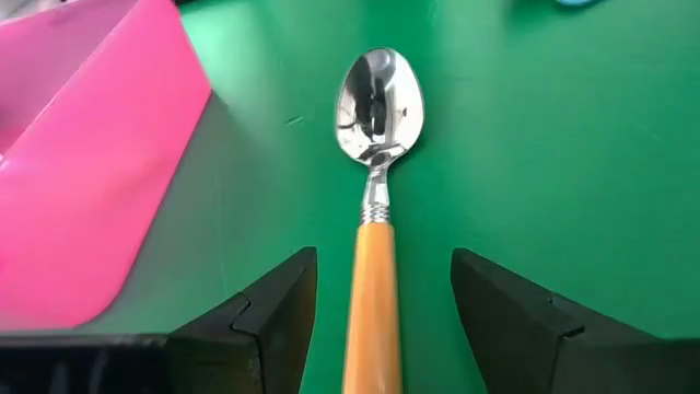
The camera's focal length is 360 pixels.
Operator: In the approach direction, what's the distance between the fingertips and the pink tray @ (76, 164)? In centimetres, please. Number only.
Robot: 3.8
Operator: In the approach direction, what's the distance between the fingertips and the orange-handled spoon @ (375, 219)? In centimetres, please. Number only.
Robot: 2.0
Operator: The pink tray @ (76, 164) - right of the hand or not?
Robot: No
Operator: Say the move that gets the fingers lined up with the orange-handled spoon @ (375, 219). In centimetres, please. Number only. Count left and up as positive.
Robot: [+0.2, +0.6]
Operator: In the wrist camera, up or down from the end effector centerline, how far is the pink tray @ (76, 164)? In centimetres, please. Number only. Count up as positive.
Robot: +2.1
